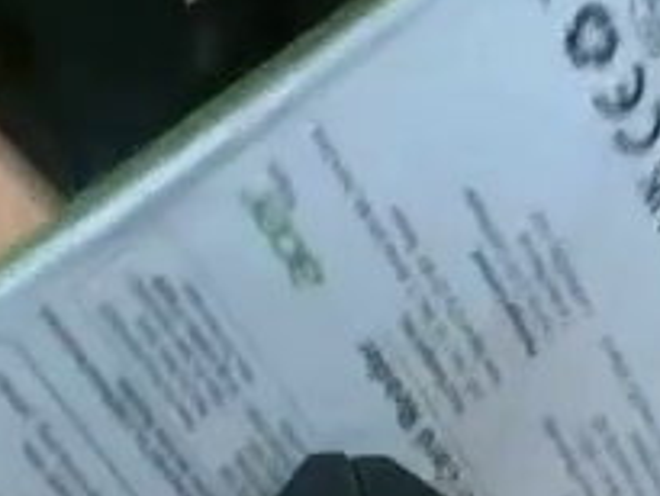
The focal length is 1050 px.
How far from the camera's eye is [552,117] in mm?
118

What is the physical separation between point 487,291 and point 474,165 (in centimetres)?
1.4

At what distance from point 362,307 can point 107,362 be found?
27 millimetres

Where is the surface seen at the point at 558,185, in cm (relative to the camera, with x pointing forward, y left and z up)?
(11.9, -2.5, 0.7)

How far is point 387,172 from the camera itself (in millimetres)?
111

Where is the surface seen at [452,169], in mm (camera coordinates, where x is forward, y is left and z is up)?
(114, -13, 8)

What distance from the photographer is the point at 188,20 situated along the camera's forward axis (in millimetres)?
121

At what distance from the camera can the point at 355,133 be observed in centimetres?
10.9

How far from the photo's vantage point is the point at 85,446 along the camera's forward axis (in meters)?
0.10

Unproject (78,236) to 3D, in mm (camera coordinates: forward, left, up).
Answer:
(99, 24, 1)

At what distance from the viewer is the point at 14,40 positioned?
11.5cm

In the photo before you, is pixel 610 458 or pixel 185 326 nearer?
pixel 185 326

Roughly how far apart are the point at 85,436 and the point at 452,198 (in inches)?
1.82

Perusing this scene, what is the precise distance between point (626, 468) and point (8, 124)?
86 millimetres

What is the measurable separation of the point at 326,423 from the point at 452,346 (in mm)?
17

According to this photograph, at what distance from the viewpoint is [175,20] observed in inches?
4.73

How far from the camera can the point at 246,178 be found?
4.14 inches

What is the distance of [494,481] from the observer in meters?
0.12
